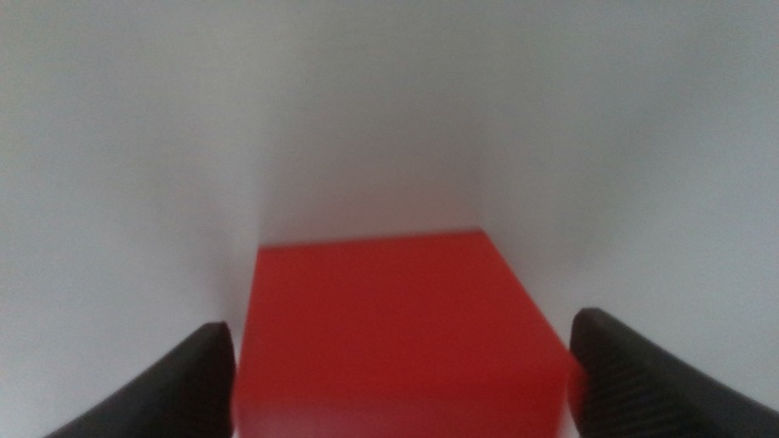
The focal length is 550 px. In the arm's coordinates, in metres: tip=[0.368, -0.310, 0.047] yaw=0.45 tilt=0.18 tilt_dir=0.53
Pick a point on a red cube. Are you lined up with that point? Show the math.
Red cube: at (396, 335)
Spot straight below the gripper: (412, 354)
Offset right in the picture ~ -0.006 m
Offset up in the picture ~ 0.014 m
Picture right, in the arm's axes = (cos(yaw), sin(yaw)) = (cos(0.45), sin(0.45)) = (0.900, 0.435)
Picture up, in the arm's axes = (-sin(yaw), cos(yaw)) = (-0.435, 0.900)
Move = offset right * picture right + offset up * picture up = -0.006 * (0.900, 0.435) + 0.014 * (-0.435, 0.900) = (-0.011, 0.010) m
New position = tip + move = (0.368, -0.310) + (-0.011, 0.010) = (0.357, -0.300) m
Length of the move = sqrt((-0.011)**2 + 0.010**2) = 0.015 m
Lined up (within 0.02 m)? 0.015 < 0.02, so yes
